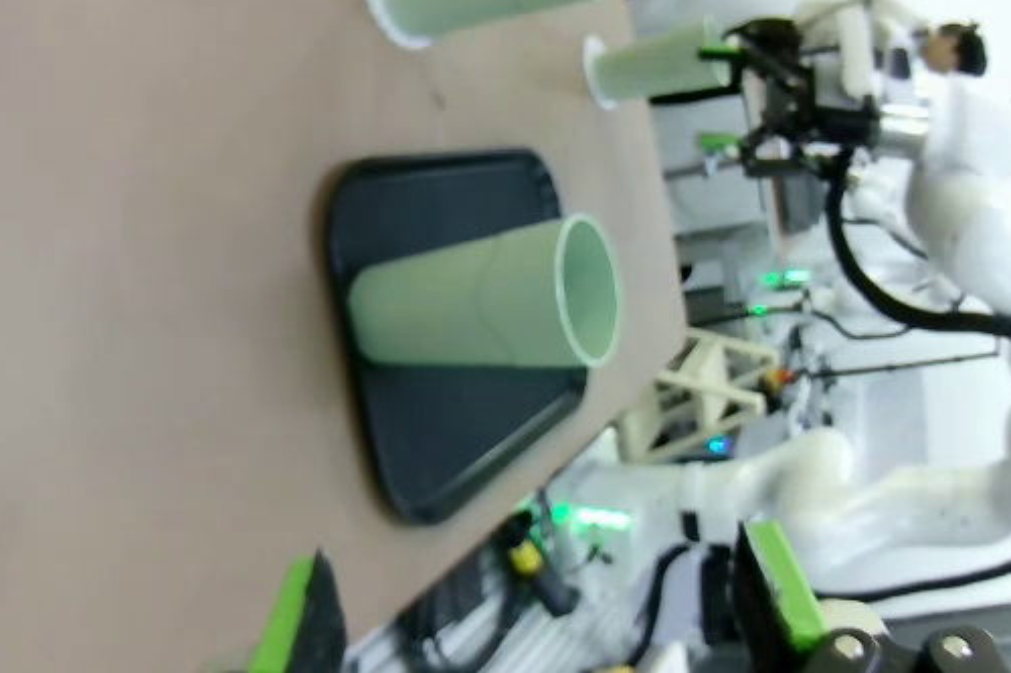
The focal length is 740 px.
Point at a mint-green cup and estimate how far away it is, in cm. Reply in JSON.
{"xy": [522, 298], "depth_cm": 39.3}
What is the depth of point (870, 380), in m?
2.444
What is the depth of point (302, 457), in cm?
42.9
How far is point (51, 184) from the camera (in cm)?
30.8
